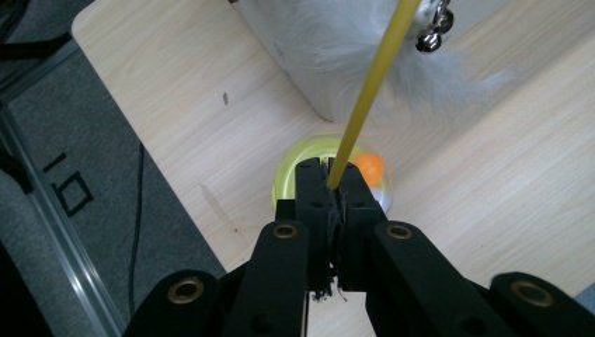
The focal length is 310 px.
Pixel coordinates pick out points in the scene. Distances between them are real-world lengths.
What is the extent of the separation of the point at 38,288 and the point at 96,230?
271mm

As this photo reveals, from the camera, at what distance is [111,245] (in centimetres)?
102.0

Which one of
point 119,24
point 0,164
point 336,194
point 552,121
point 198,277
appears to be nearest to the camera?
point 198,277

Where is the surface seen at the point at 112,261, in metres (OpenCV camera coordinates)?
(-0.618, 0.312, 1.012)

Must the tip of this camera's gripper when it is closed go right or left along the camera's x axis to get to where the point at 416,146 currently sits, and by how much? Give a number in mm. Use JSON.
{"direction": "right", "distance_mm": 119}

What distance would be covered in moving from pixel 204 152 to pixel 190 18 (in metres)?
0.17

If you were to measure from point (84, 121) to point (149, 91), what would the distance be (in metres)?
0.92

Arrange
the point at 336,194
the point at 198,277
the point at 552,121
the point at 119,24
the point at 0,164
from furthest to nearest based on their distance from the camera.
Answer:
the point at 0,164, the point at 119,24, the point at 552,121, the point at 336,194, the point at 198,277

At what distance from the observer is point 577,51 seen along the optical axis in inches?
12.78

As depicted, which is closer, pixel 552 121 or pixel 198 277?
pixel 198 277

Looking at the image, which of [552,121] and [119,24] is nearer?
[552,121]

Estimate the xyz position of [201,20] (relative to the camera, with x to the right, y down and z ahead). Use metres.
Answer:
(-0.120, -0.185, 0.378)

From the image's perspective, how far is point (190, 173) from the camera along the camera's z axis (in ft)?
1.16

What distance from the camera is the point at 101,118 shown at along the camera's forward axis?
1.08 metres

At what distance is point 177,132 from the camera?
0.36 metres

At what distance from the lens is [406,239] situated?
0.233 feet

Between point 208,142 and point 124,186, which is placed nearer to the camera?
point 208,142

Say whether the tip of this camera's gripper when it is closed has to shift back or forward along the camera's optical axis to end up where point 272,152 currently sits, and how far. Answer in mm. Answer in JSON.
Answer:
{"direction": "forward", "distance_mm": 234}

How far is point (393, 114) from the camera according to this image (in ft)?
1.11

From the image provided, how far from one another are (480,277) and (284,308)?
0.33 metres

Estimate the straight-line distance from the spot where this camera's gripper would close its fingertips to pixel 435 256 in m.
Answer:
0.05

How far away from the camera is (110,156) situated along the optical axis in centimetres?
105.8

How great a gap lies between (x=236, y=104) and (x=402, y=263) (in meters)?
0.33

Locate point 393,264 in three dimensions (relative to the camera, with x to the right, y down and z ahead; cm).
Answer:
(2.0, 2.0, 6.2)

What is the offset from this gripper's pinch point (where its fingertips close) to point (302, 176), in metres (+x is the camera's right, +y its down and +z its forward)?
(-0.008, -0.005, 0.005)

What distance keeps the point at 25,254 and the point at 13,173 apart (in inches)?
11.22

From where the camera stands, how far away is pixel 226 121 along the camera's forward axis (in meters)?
0.36
